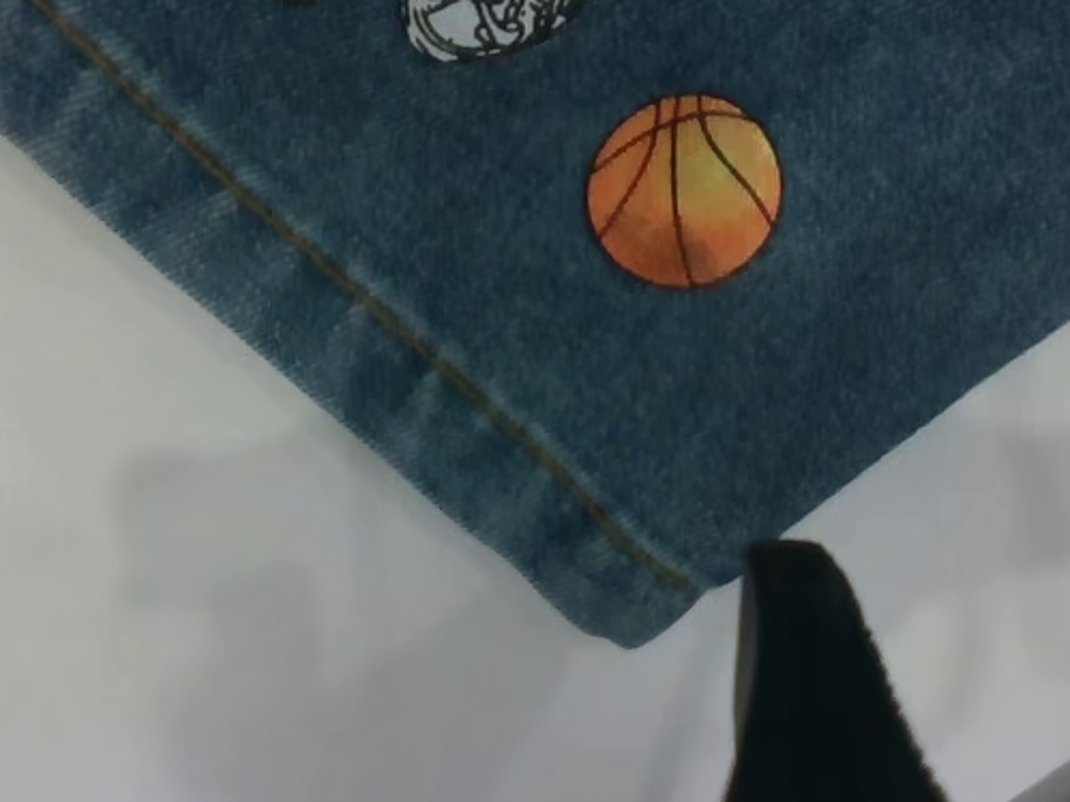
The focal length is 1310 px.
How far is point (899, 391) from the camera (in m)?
0.204
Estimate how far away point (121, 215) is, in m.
0.184
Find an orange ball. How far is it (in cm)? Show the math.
Position in the image: (687, 191)
Edges: (616, 262), (755, 123)
Span in the image = sqrt((755 - 616)**2 + (262 - 123)**2) = 197 px
Actual span ~ 2.8 cm
Depth = focal length * actual span / span in the image = 1310 * 2.8 / 197 = 18.6 cm
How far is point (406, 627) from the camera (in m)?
0.208
